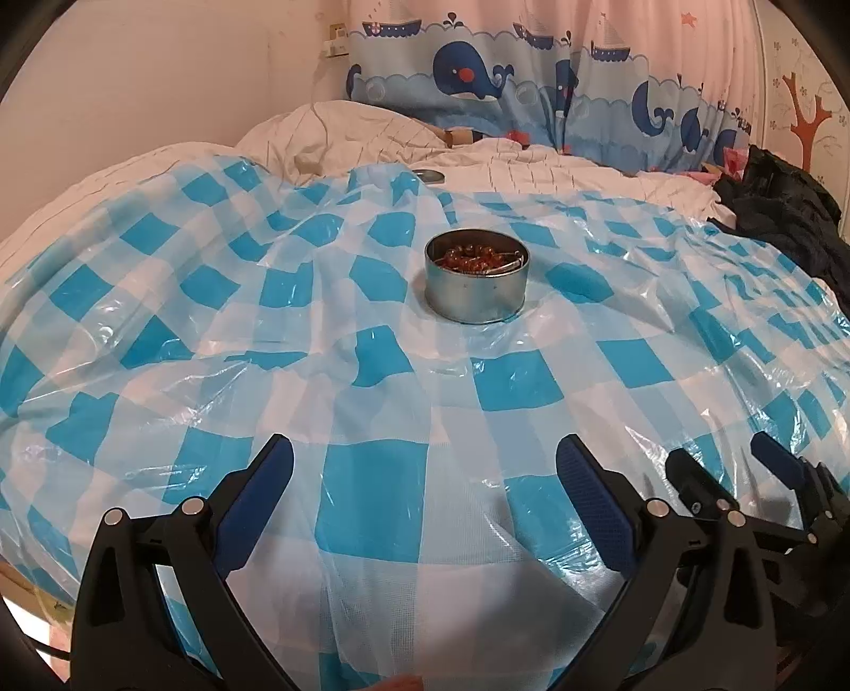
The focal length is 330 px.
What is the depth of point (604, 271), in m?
0.293
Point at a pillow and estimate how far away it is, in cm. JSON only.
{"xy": [340, 133], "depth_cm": 78.5}
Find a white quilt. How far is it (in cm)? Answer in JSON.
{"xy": [532, 165], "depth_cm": 76.1}
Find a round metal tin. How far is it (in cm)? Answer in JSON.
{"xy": [477, 287], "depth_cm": 26.1}
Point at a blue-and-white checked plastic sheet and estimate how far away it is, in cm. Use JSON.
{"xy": [372, 495], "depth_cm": 13.6}
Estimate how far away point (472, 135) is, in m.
0.924
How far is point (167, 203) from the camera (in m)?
0.269
